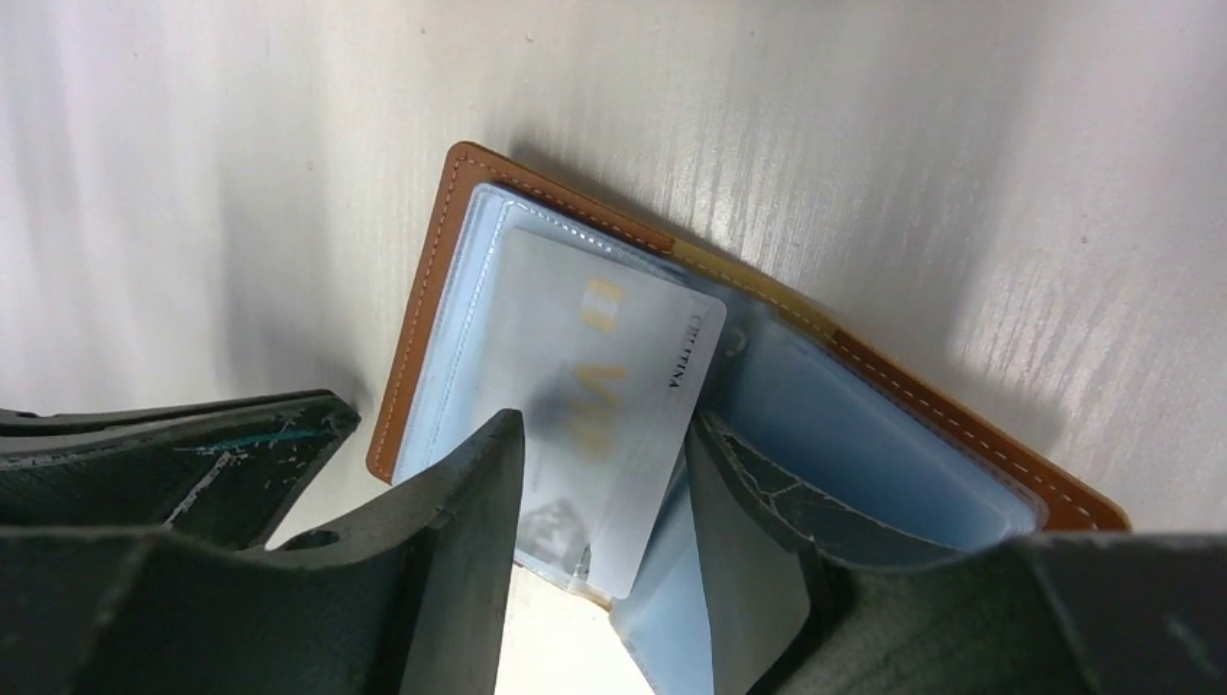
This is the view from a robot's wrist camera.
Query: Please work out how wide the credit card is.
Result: approx. 5.3 cm
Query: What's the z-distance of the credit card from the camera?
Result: approx. 14.1 cm
